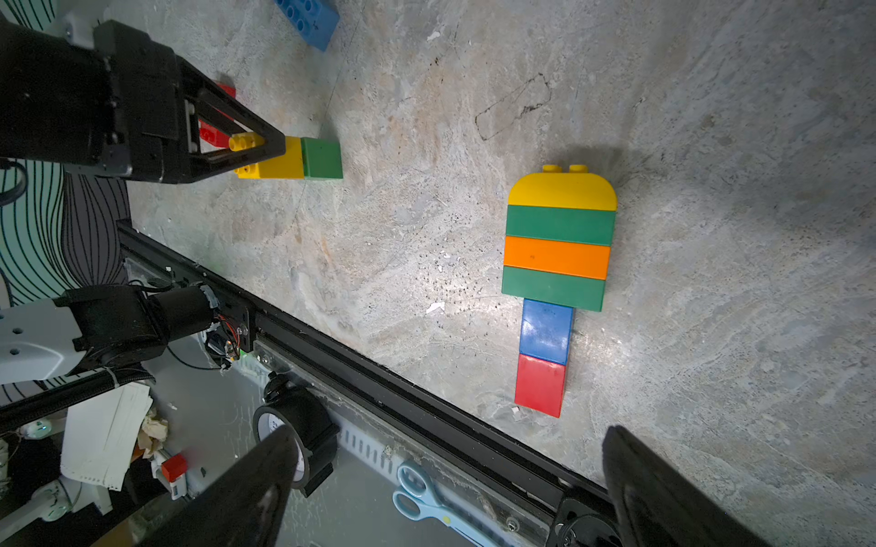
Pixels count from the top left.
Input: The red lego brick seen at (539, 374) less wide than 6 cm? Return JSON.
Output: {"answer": true}
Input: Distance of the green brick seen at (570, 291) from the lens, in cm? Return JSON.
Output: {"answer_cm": 19.5}
